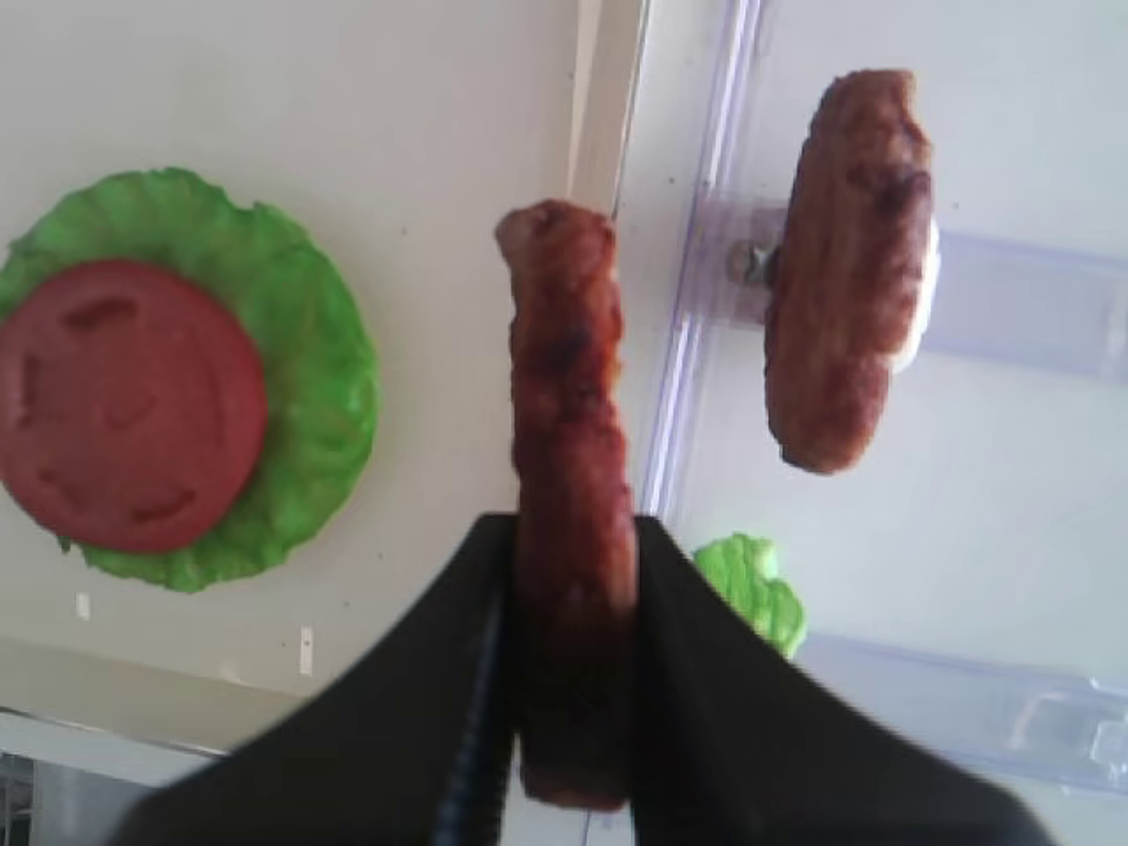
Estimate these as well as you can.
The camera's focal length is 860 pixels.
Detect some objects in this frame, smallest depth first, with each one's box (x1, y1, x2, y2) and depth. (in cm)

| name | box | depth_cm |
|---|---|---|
| green lettuce leaf | [693, 534, 805, 659] | 23.1 |
| red tomato slice | [0, 259, 268, 553] | 24.2 |
| green lettuce leaf | [0, 169, 379, 592] | 24.2 |
| clear plastic container | [640, 0, 1128, 793] | 25.9 |

